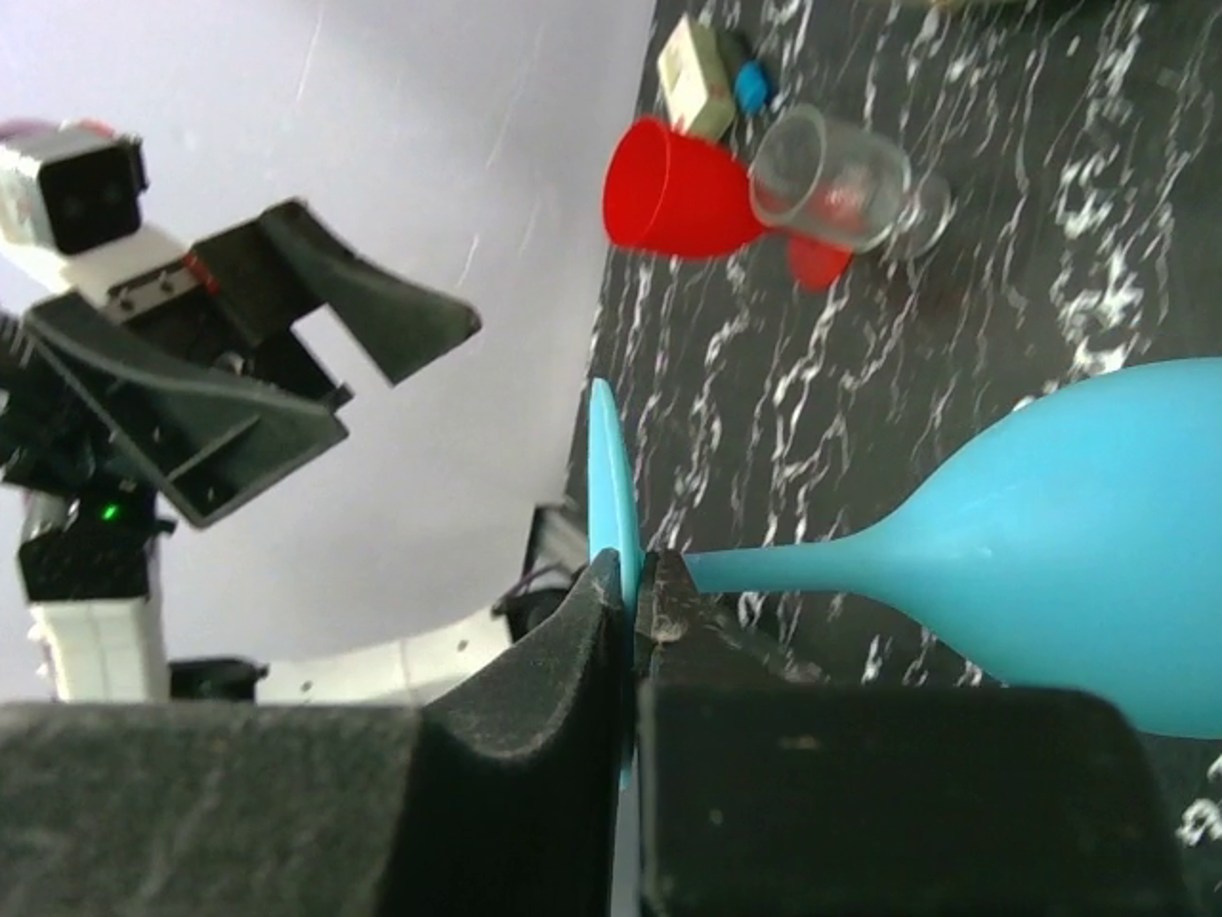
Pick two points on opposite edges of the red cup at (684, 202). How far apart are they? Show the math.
True size ≈ 7.3 cm
Endpoints: (672, 254), (701, 137)
Size in the image = sqrt((701 - 672)^2 + (254 - 137)^2) = 121 px
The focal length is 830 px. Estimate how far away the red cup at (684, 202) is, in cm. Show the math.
Depth = focal length * true size / size in the image = 830 * 7.3 / 121 = 50.1 cm
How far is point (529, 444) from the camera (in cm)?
97.3
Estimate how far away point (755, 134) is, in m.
0.71
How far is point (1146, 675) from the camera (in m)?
0.15
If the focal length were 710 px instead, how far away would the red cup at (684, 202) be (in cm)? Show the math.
Depth = focal length * true size / size in the image = 710 * 7.3 / 121 = 42.8 cm
